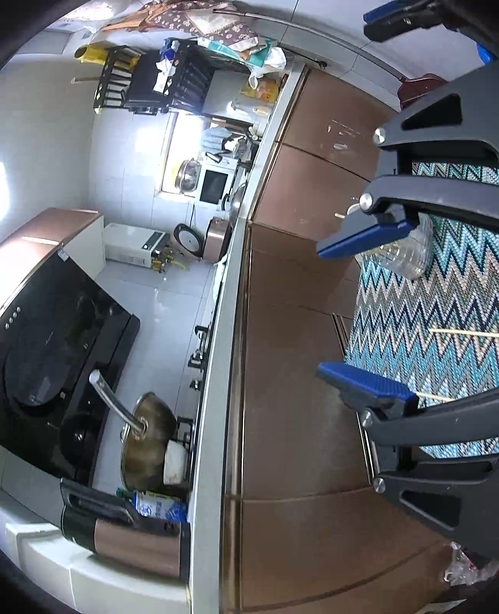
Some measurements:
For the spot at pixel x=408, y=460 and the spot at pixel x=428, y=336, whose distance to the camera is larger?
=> The more distant is the spot at pixel x=428, y=336.
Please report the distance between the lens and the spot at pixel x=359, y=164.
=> The camera is 0.932 m from the spot at pixel x=359, y=164.
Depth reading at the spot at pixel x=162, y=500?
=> The spot at pixel x=162, y=500 sits about 0.448 m away.
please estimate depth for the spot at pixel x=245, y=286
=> Close to 0.751 m.
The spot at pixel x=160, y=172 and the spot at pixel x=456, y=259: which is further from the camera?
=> The spot at pixel x=160, y=172 is more distant.
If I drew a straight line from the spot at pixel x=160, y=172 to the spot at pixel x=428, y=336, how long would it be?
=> Estimated: 1.855 m.
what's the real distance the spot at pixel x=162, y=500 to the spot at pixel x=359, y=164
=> It comes to 1.543 m.
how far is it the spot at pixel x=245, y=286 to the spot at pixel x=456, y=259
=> Straight line: 0.600 m.
